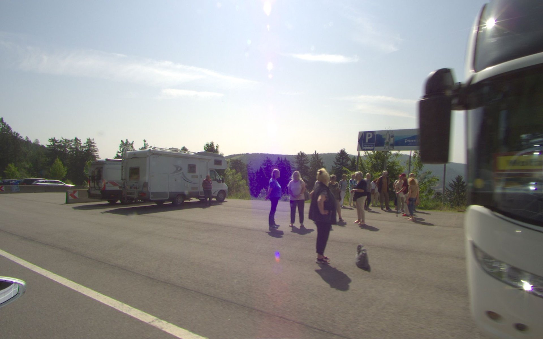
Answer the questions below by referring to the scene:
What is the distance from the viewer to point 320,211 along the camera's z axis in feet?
16.0

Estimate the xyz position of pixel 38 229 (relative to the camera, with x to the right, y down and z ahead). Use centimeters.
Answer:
(-679, 154, 809)

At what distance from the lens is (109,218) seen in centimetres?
1061

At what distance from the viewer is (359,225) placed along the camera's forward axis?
8.90 metres

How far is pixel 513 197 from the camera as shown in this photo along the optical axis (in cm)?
186

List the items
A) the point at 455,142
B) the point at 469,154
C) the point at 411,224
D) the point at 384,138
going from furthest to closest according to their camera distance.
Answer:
1. the point at 384,138
2. the point at 411,224
3. the point at 469,154
4. the point at 455,142

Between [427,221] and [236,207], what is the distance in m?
8.71

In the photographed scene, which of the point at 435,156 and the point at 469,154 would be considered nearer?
the point at 435,156

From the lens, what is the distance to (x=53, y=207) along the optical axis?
14.6m

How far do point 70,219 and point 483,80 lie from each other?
12510mm

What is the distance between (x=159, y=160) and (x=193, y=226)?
657 cm

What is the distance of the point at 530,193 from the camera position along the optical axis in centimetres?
181

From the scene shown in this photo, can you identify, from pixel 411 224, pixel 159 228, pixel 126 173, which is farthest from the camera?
pixel 126 173

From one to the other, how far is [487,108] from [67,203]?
20.4 m

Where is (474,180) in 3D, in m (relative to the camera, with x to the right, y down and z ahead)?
(1.59, 0.04, 2.18)

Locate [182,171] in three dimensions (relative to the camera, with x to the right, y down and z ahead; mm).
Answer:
(-4898, -191, 15246)

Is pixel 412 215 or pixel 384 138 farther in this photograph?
pixel 384 138

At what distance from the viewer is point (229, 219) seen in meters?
10.3

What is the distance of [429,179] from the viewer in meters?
18.7

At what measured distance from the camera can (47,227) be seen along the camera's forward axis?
851 centimetres

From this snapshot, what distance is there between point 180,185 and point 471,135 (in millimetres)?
14505

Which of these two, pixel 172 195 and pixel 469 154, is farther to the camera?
pixel 172 195

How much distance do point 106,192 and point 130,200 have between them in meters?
2.04
